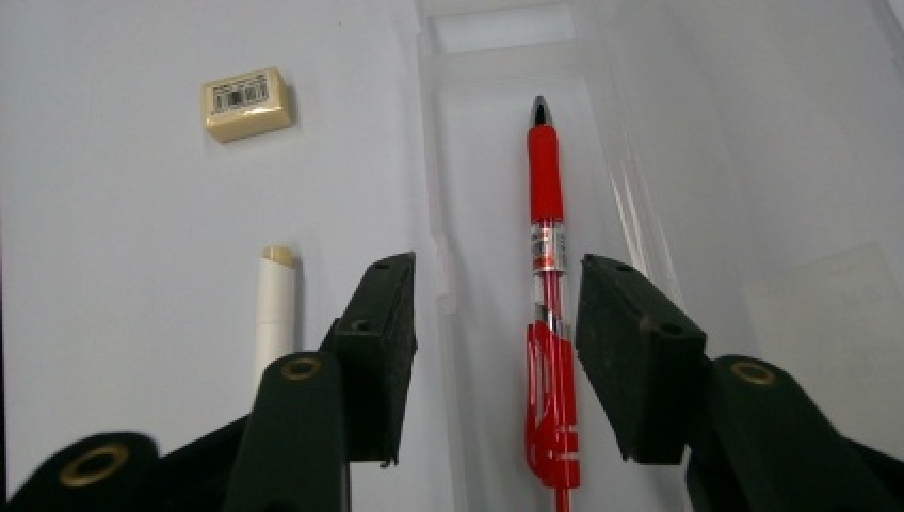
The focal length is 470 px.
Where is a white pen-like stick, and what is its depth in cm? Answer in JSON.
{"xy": [278, 261], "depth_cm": 16.5}
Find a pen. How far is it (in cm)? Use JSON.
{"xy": [551, 421], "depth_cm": 14.3}
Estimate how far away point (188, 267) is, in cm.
17.9
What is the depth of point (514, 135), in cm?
18.7
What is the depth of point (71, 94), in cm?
21.1
